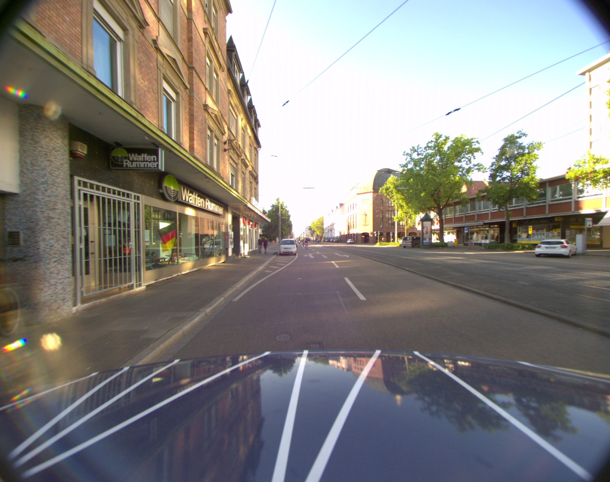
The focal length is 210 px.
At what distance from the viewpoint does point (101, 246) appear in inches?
223

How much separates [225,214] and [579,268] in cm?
1881

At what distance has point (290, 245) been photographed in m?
21.0

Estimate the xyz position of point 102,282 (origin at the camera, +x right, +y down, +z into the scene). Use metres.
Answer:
(-5.36, 1.01, 5.64)

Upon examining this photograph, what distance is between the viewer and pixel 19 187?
11.4ft

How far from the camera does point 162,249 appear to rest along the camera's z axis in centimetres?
831

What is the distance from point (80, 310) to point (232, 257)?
1082 cm

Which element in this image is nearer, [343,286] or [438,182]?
[343,286]

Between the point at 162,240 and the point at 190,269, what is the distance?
152 centimetres

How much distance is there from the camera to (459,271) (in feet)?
30.6

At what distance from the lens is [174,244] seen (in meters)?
9.11

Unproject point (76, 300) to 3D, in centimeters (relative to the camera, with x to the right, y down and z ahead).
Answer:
(-454, 112, 424)

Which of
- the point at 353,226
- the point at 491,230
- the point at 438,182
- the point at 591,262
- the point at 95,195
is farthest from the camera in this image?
the point at 353,226

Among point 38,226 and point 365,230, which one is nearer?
point 38,226

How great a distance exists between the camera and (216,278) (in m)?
8.93

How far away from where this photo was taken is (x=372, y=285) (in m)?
7.26

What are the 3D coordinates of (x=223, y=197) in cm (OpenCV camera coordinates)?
(-406, -226, 1052)

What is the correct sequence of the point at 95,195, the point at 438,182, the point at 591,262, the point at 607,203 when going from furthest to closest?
the point at 438,182 > the point at 607,203 > the point at 591,262 > the point at 95,195

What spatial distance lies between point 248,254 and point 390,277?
46.4ft

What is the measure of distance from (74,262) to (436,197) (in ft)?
130

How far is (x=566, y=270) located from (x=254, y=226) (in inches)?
844

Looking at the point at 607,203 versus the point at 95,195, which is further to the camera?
the point at 607,203

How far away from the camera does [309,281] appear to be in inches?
326
